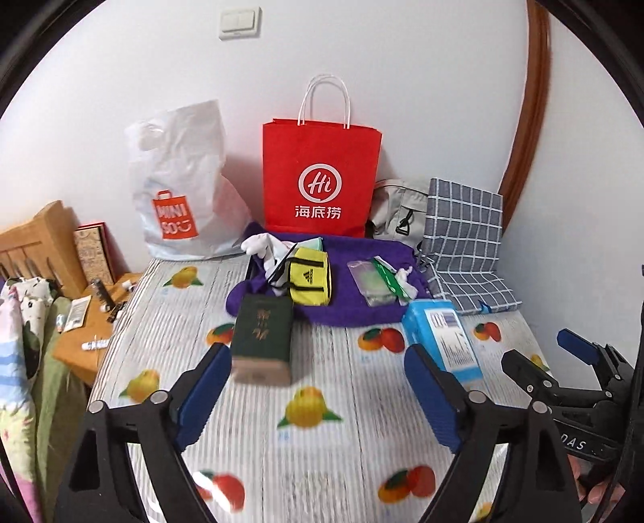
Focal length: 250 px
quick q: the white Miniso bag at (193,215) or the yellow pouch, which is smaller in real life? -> The yellow pouch.
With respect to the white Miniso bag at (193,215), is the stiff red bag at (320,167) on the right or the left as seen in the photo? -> Right.
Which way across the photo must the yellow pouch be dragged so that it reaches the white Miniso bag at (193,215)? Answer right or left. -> Left.
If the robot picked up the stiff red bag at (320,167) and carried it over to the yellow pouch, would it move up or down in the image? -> Down.
